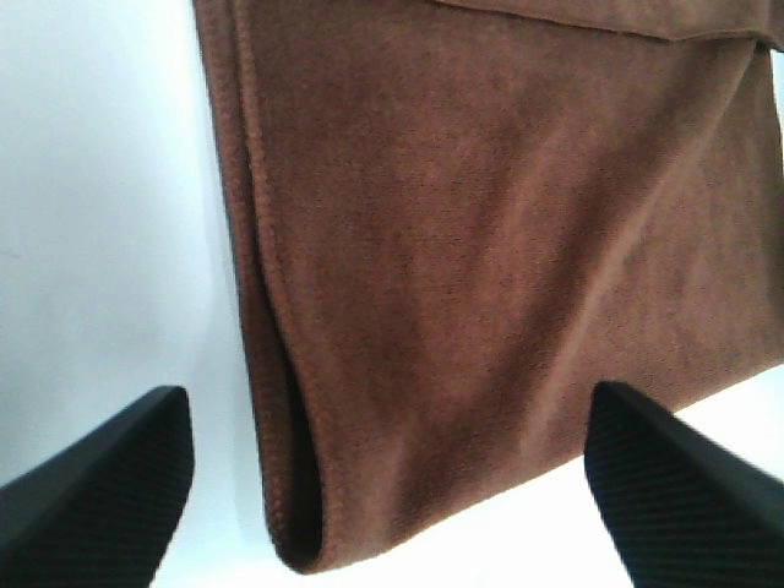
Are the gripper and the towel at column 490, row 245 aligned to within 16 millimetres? No.
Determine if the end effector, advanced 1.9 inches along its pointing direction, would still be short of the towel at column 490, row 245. Yes.
